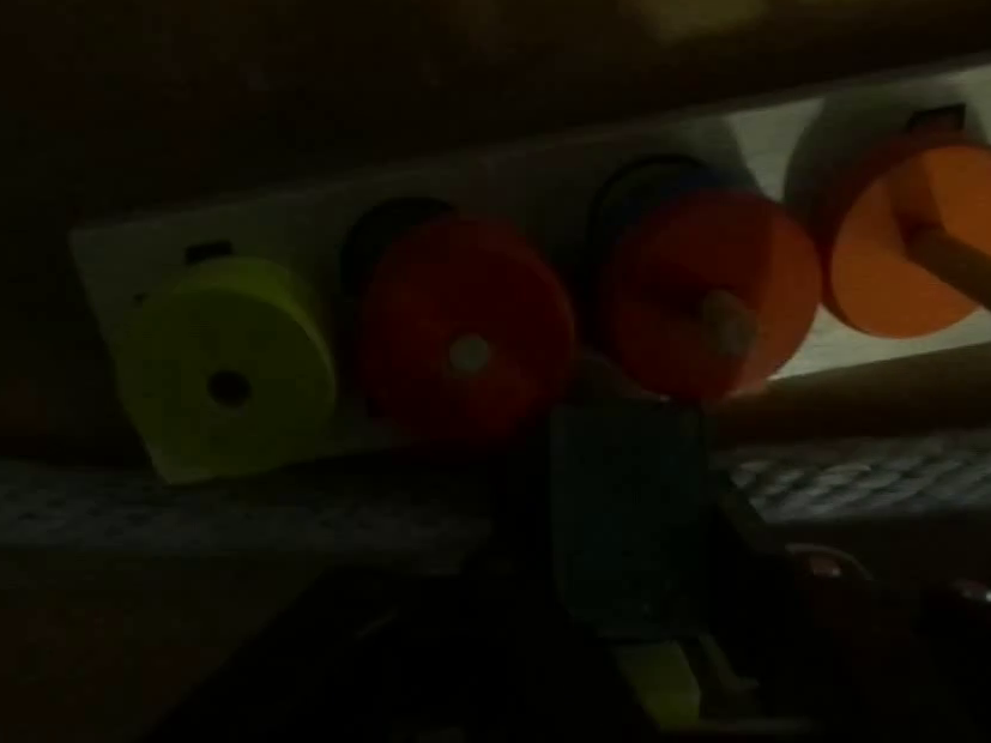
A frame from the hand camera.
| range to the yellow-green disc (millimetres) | 146 |
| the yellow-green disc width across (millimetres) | 36 |
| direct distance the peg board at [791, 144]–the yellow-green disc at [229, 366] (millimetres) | 105 |
